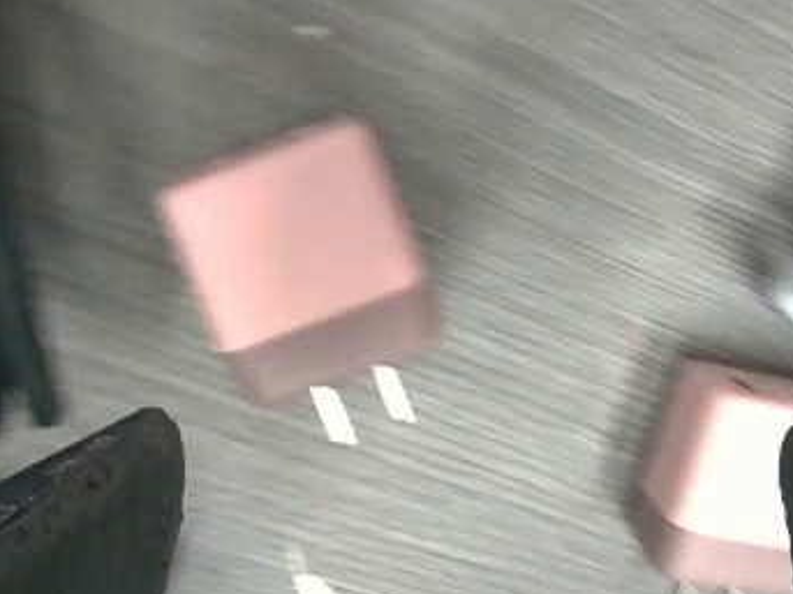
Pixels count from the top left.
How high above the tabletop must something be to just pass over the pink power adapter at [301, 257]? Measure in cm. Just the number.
2.9
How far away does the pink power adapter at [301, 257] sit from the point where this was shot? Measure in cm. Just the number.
18.3
